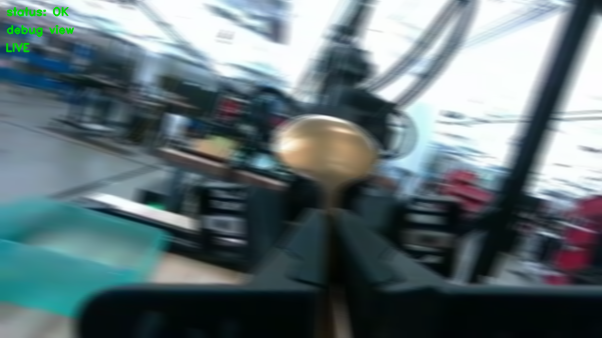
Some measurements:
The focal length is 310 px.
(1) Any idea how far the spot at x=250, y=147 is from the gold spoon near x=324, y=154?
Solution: About 161.8 centimeters apart.
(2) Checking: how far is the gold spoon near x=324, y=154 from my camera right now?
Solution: Close to 10.5 centimeters.
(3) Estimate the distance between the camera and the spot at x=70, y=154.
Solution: The camera is 363.5 centimeters from the spot at x=70, y=154.
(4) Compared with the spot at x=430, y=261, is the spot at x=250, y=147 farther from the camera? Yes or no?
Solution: yes
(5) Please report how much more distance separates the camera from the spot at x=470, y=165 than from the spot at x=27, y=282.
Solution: by 440.5 centimeters
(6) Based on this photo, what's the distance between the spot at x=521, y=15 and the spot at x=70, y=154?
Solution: That's roughly 553.8 centimeters.
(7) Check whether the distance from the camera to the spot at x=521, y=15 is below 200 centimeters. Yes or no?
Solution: no
